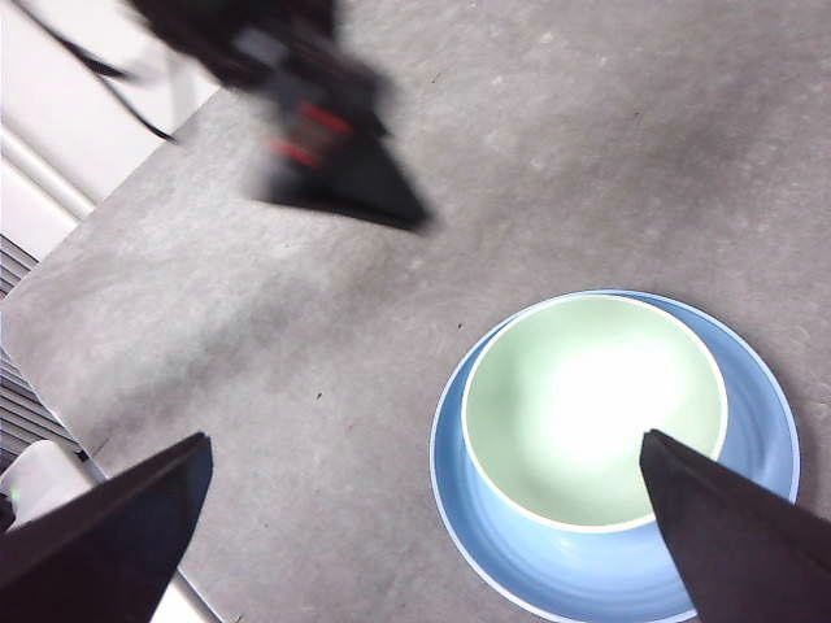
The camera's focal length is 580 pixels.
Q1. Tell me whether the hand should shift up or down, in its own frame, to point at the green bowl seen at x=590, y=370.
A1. down

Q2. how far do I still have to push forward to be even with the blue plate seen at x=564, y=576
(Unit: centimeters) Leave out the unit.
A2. 13.9

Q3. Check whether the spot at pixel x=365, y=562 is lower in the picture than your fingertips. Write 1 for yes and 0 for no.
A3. 1

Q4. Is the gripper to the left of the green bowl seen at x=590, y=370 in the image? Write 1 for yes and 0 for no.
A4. 1

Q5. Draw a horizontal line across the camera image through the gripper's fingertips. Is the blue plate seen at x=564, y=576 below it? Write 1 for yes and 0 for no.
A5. 1

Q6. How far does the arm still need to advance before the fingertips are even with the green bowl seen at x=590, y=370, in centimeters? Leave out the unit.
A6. 23.0

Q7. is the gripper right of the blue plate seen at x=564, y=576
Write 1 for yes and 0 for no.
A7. 0

